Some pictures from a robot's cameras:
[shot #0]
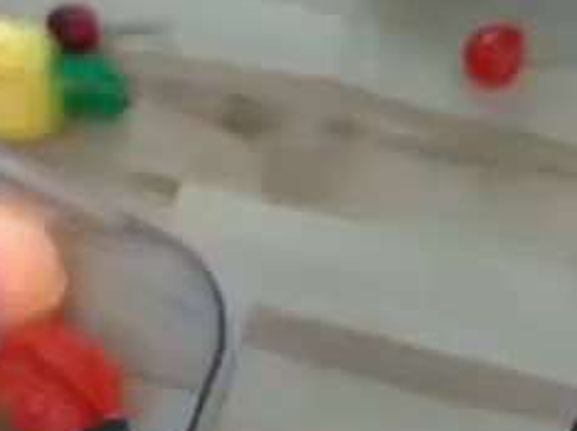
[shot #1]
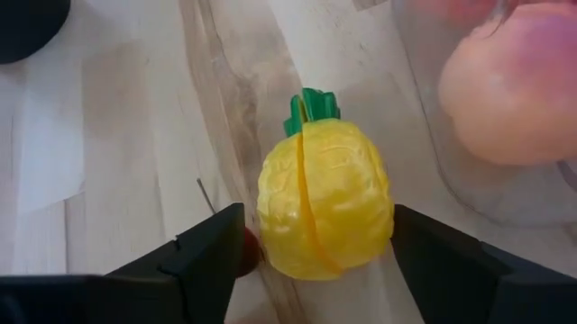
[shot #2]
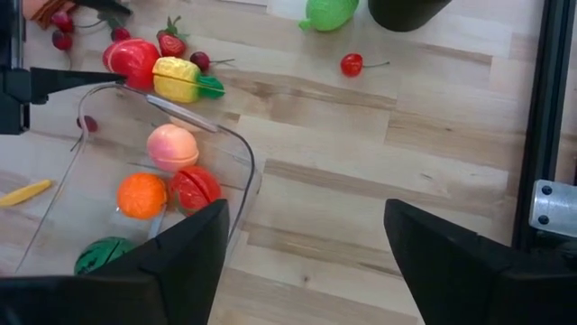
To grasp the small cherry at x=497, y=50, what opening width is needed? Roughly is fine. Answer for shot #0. 3 cm
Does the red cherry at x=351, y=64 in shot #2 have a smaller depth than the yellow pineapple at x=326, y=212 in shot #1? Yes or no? No
